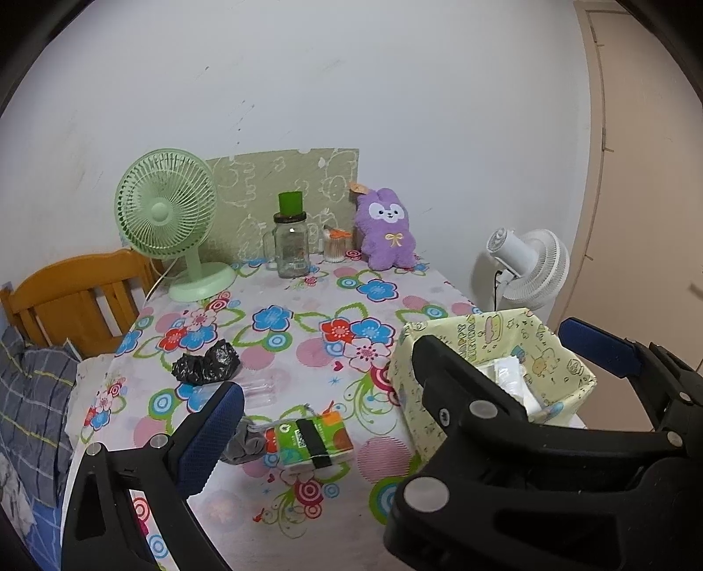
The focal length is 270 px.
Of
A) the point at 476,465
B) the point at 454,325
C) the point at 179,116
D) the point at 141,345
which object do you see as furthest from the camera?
the point at 179,116

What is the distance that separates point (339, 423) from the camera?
266mm

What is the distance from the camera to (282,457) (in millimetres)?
228

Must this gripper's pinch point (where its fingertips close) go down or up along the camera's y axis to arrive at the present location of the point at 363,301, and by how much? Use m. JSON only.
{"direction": "up", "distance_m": 0.047}

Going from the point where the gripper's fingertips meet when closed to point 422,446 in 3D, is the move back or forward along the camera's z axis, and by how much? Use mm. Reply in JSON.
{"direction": "forward", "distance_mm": 102}

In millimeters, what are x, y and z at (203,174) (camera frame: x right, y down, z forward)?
(-263, -232, 377)

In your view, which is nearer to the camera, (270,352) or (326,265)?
(270,352)

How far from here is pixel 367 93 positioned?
53.2 centimetres

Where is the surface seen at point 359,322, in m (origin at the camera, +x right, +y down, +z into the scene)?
(0.008, 0.026, 0.460)

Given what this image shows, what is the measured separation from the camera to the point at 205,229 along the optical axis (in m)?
0.442

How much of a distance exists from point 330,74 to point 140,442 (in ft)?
2.674

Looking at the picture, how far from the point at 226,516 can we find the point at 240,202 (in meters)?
0.653

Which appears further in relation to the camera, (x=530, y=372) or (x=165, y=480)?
(x=530, y=372)

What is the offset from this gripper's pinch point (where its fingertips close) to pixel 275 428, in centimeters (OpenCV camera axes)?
(-8.3, 9.4, 12.7)

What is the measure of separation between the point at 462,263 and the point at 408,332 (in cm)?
71.5

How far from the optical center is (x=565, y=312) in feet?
3.423

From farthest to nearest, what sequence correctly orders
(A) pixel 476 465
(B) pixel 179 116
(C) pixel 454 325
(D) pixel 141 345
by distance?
(B) pixel 179 116 → (D) pixel 141 345 → (C) pixel 454 325 → (A) pixel 476 465

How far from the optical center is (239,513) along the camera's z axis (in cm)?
18.7

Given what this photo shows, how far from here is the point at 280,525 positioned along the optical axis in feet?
0.604

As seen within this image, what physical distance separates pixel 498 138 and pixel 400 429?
0.898 m

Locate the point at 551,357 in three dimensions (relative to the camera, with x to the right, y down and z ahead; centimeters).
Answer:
(24.6, 6.3, 26.9)

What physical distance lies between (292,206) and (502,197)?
28.22 inches

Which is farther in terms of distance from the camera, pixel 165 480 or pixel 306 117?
pixel 306 117

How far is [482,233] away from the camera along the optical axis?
84.1 cm

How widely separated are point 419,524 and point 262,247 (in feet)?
2.388

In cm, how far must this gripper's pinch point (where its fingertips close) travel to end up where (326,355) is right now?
26.5

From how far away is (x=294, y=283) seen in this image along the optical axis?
0.579m
